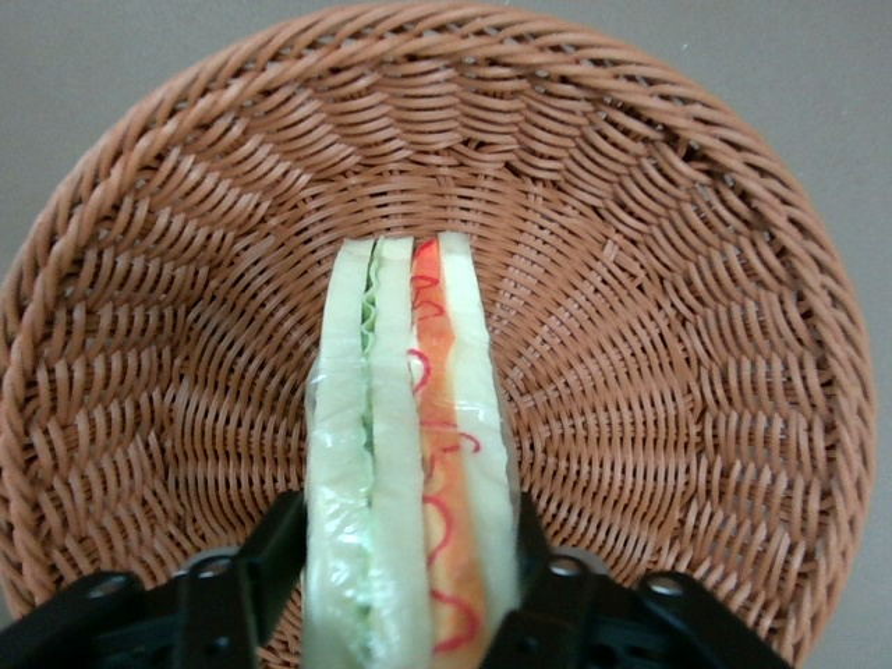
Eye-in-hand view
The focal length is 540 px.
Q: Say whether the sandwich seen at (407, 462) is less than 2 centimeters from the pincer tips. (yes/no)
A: no
